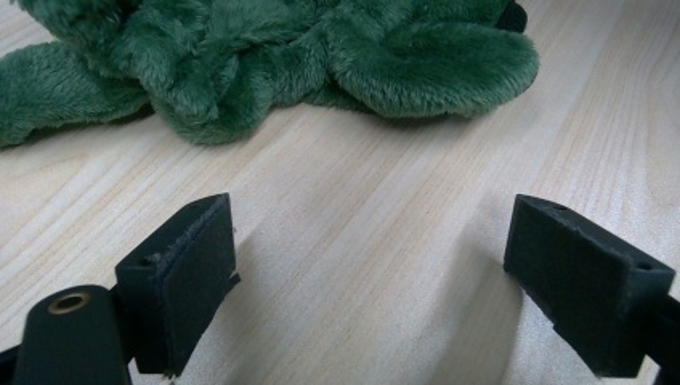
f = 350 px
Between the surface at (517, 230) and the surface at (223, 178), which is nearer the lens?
the surface at (517, 230)
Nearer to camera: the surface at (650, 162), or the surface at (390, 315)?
the surface at (390, 315)
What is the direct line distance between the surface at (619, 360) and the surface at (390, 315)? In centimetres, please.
approximately 5.0 cm
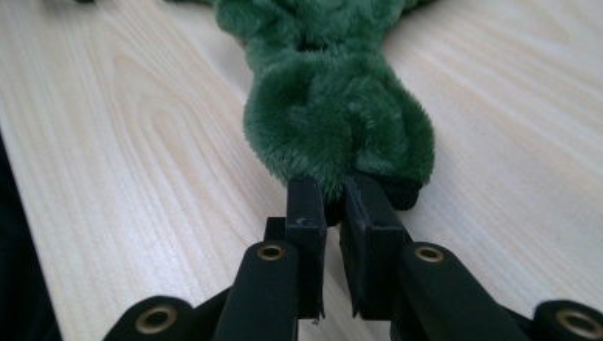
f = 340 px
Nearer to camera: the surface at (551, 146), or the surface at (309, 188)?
the surface at (309, 188)
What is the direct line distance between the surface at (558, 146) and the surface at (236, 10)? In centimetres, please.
approximately 13.7 cm
